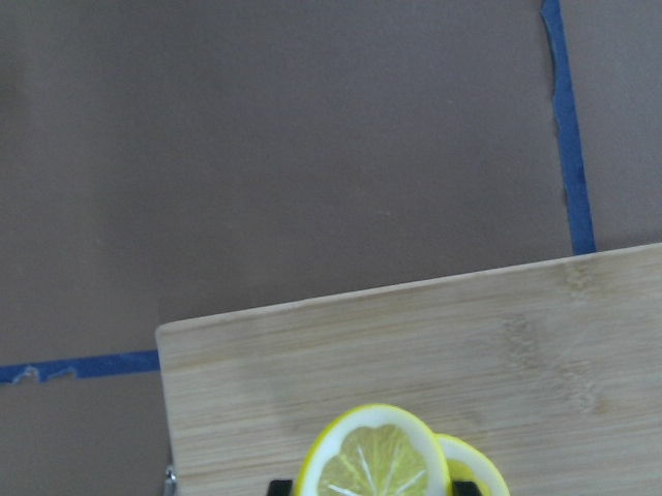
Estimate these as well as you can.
1. Distance between the spot at pixel (x=455, y=380) and the spot at pixel (x=533, y=431) please
In centimetres, please. No need to be exact.
4
2. the depth at the spot at pixel (x=511, y=463)? In centimetres, please. No need to be exact.
21
3. How far is the spot at pixel (x=603, y=455) from where the picture was taken? In centimetres, please. No need to be exact.
21
4. For this image, determine the depth of the spot at pixel (x=533, y=431). In centimetres, please. No need to be exact.
21
5. What's the camera's distance to the spot at pixel (x=382, y=215)? In centimetres, please. No need to be exact.
23
6. What's the depth of the spot at pixel (x=404, y=27) in this frame? In centimetres, please. No need to be exact.
23
7. the depth at the spot at pixel (x=379, y=101)? In centimetres, please. No need to be exact.
23
8. How much distance separates the camera from the spot at pixel (x=455, y=380)? In centimetres, please. No need to be exact.
21
